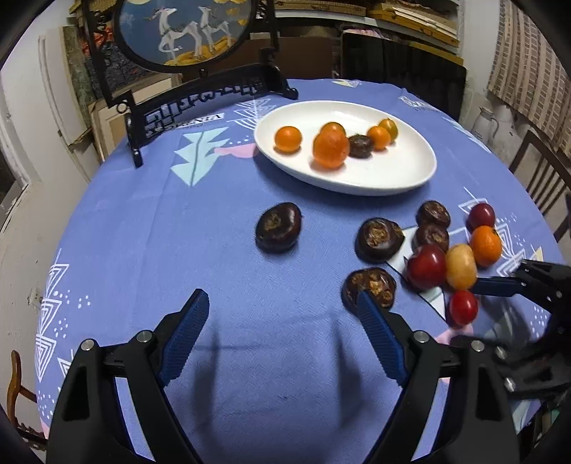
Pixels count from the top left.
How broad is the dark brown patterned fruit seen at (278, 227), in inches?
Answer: 1.5 in
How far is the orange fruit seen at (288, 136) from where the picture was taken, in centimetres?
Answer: 25.4 cm
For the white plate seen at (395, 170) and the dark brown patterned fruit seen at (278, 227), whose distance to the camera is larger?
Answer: the white plate
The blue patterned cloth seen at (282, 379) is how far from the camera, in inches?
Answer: 5.0 in
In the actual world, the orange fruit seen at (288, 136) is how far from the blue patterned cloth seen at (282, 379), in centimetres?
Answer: 25.6 cm
